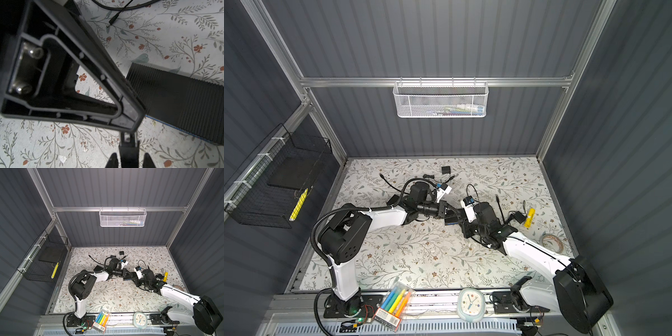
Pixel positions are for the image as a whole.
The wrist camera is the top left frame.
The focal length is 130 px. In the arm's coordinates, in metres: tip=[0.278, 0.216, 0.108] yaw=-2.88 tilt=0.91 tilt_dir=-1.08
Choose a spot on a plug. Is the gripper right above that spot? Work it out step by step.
Plug: pixel (128, 147)
Where the gripper would land: (128, 160)
Error right in the picture ~ 0.005 m
Error up in the picture ~ 0.008 m
Picture right, in the arm's axes = (cos(yaw), sin(yaw)) = (cos(-2.88), sin(-2.88)) = (-0.966, -0.259)
Picture up, in the arm's axes = (-sin(yaw), cos(yaw)) = (0.259, -0.966)
Move = error right * picture right + error up * picture up = 0.005 * (-0.966, -0.259) + 0.008 * (0.259, -0.966) = (-0.003, -0.009) m
Target = tip + move = (0.278, 0.216) + (-0.003, -0.009) = (0.275, 0.207) m
Length of the move = sqrt((-0.003)**2 + (-0.009)**2) = 0.009 m
Lined up (within 0.02 m)? 0.009 < 0.02, so yes
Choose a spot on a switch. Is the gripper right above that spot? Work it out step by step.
Switch: pixel (182, 102)
Where the gripper would land: (128, 160)
Error right in the picture ~ 0.052 m
Error up in the picture ~ 0.058 m
Picture right, in the arm's axes = (cos(yaw), sin(yaw)) = (cos(-2.88), sin(-2.88)) = (-0.966, -0.259)
Picture up, in the arm's axes = (-sin(yaw), cos(yaw)) = (0.259, -0.966)
Move = error right * picture right + error up * picture up = 0.052 * (-0.966, -0.259) + 0.058 * (0.259, -0.966) = (-0.035, -0.069) m
Target = tip + move = (0.278, 0.216) + (-0.035, -0.069) = (0.243, 0.147) m
Length of the move = sqrt((-0.035)**2 + (-0.069)**2) = 0.077 m
Lined up (within 0.02 m)? 0.077 >= 0.02, so no
